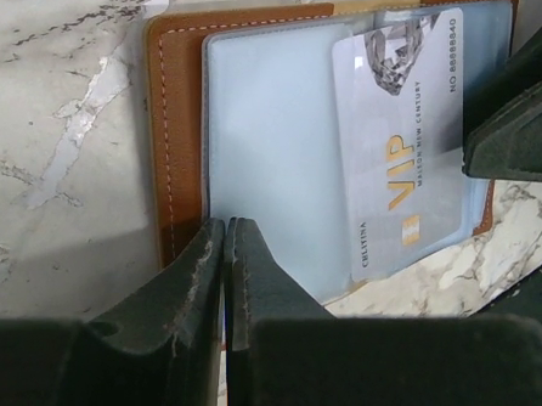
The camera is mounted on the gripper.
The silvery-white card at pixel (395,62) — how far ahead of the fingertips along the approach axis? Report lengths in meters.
0.05 m
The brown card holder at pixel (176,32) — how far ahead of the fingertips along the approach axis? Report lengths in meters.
0.03 m
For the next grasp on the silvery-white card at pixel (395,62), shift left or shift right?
right
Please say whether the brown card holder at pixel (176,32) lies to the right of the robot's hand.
nope
